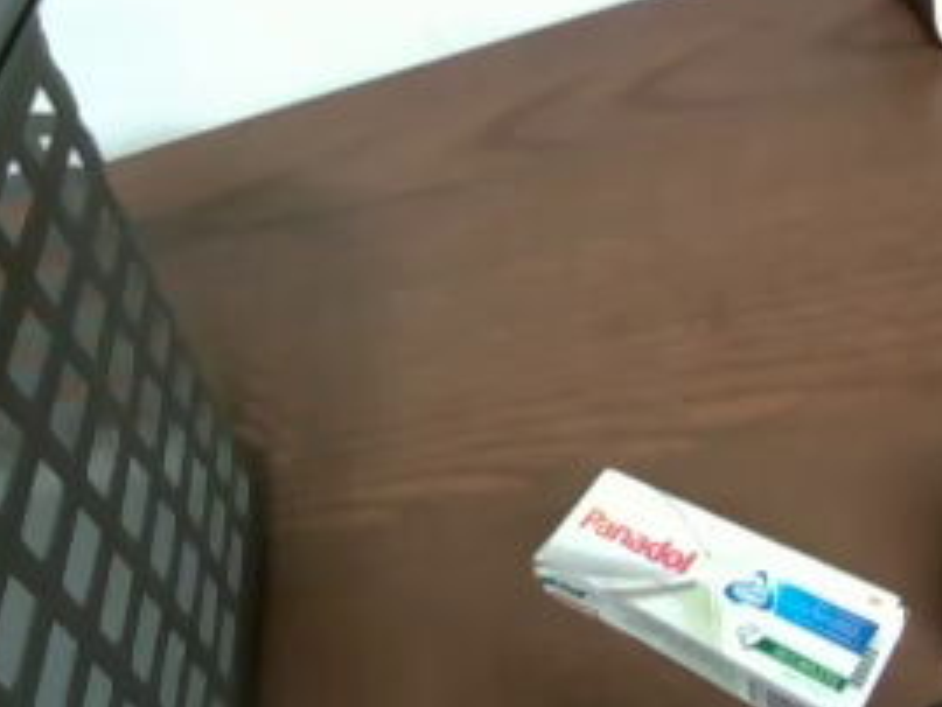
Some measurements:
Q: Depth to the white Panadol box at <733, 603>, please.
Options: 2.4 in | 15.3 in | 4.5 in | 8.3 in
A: 15.3 in
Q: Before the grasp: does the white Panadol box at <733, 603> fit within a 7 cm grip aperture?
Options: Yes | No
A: Yes
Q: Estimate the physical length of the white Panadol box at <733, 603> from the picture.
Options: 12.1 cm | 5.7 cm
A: 12.1 cm
